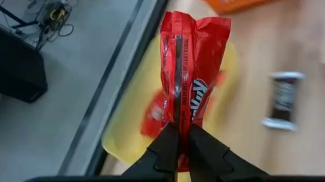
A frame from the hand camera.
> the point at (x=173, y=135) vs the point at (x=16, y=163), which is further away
The point at (x=16, y=163).
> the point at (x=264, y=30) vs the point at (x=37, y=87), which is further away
The point at (x=37, y=87).
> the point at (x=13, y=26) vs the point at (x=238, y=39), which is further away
The point at (x=13, y=26).
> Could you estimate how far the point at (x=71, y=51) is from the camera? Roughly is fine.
2.2 m.
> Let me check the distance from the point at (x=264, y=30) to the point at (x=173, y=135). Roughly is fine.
0.3 m.
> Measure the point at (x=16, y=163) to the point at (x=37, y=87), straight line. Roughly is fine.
0.7 m.
